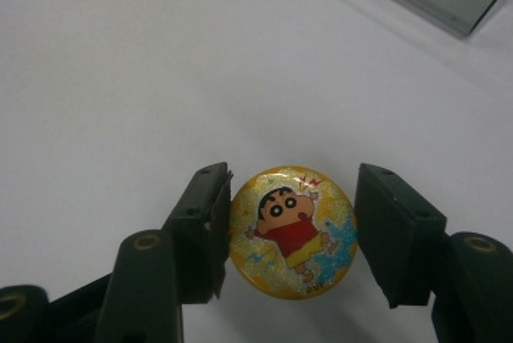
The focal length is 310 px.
Operator: Is the round badge located at x=293, y=217 small enough across to fit a 0.7 inches opening?
Robot: nope
